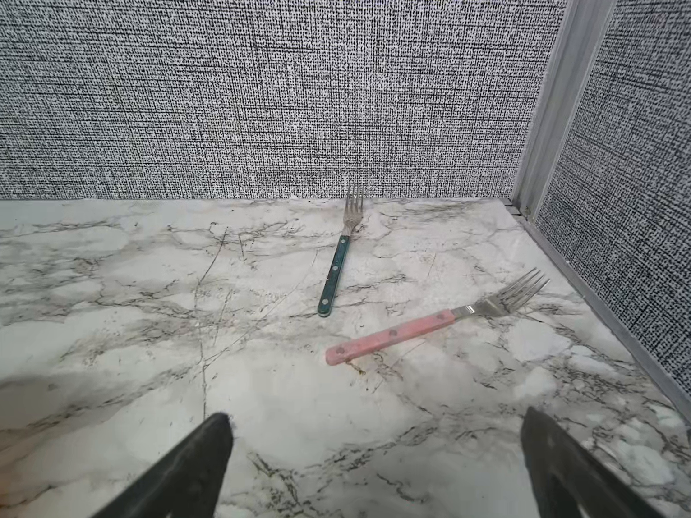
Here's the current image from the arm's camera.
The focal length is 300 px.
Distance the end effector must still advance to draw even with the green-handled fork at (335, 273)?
~21.2 cm
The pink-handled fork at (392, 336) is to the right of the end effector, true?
yes
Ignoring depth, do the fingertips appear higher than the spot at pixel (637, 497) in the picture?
yes
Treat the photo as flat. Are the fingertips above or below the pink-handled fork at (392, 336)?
below
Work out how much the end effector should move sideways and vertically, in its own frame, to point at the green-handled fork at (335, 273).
left: 4.6 cm, down: 6.4 cm
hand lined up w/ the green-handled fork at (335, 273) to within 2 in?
no
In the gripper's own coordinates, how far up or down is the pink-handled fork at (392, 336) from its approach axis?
down: 8.1 cm
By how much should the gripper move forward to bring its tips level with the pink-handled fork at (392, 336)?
~14.1 cm
